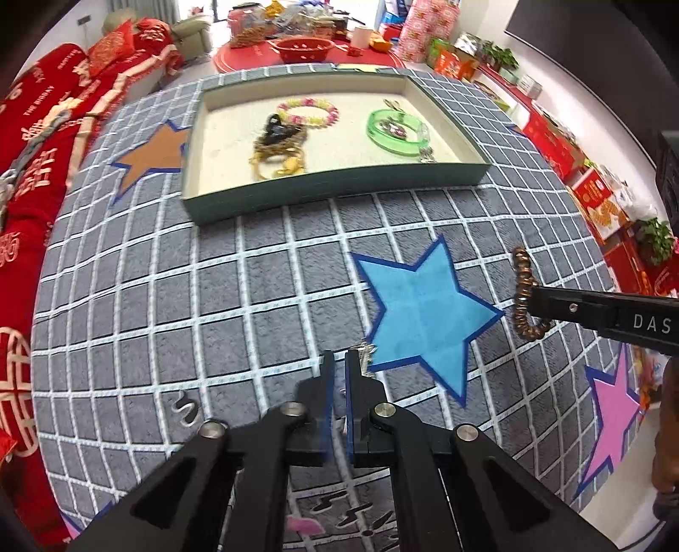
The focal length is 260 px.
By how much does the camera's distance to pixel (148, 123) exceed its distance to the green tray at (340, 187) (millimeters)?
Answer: Roughly 41 mm.
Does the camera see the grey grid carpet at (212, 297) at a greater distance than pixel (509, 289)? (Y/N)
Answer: N.
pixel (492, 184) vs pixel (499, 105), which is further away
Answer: Pixel (499, 105).
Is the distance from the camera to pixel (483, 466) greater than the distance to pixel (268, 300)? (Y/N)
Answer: N.
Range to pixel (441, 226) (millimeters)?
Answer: Roughly 216 mm.
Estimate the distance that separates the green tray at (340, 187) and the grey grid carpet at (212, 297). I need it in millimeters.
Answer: Roughly 130 mm.
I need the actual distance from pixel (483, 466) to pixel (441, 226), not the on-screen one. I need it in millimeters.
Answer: Roughly 202 mm.
